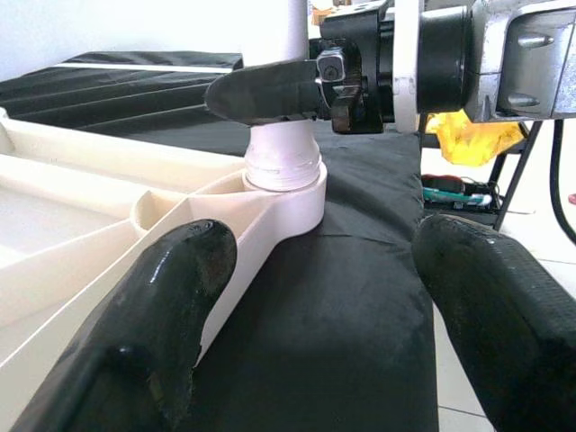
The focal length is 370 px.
Question: what's the real distance the spot at (72, 221) to the corner socket @ (306, 205)
Tell me briefly.
Answer: They're about 6.5 inches apart.

Question: Can you tell how far the corner socket @ (306, 205) is from the camera? Tell me briefly.
Answer: The corner socket @ (306, 205) sits about 10.0 inches away.

Question: From the camera's point of view, is the spot at (208, 292) or the spot at (214, 85) farther away? Tell me briefly.
Answer: Looks like the spot at (214, 85).

Question: Work out how far the spot at (346, 31) is from the camera's viewpoint. Tell me briefly.
Answer: Around 6.7 inches.

Question: Camera distance of the spot at (72, 221)? Tell me briefly.
Answer: About 10.0 inches.

Question: The spot at (254, 85) — depth? Tell me briefly.
Answer: I'd say 7.3 inches.

Question: How far is the spot at (380, 227) from me, looking through this camera? Tell me briefly.
Answer: It's 10.7 inches away.

